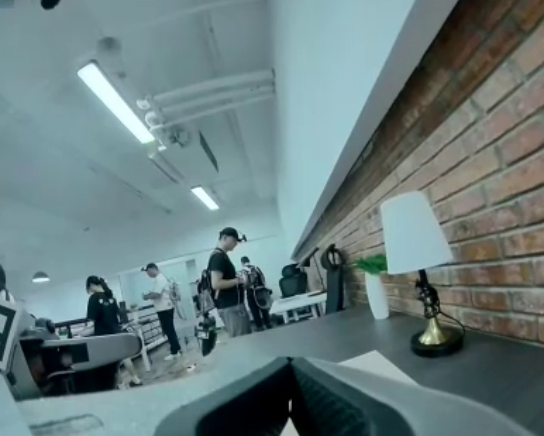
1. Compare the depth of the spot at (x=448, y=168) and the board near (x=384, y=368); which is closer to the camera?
the board near (x=384, y=368)
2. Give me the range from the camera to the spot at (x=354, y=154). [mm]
855 mm
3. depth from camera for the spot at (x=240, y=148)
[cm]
357.8 cm
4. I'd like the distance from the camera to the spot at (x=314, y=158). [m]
1.218 m
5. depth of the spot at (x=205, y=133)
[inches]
119.5 in
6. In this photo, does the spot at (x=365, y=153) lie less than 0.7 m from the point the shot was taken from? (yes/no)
no
